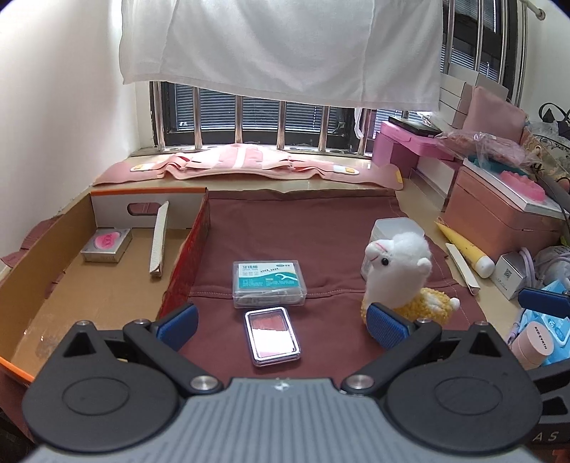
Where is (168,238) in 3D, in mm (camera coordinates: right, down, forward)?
(-182, -3, 393)

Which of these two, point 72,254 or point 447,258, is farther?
point 447,258

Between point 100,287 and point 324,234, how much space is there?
346 millimetres

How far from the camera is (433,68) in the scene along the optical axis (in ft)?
1.93

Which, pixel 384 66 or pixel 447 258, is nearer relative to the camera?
pixel 447 258

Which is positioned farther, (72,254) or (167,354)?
(72,254)

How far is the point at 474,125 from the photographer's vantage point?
1.674 feet

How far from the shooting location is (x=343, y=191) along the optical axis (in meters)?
0.52

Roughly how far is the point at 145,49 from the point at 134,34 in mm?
68

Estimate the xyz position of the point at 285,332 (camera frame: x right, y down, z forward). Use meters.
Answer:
(0.001, 0.095, 0.264)

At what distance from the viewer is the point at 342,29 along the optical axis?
0.55 meters

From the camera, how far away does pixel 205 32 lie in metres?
0.54

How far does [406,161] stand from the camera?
0.68 metres

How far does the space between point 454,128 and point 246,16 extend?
25.68 inches

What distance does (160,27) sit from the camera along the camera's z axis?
1.629 ft

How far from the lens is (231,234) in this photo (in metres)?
0.41

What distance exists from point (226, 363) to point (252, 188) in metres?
0.41
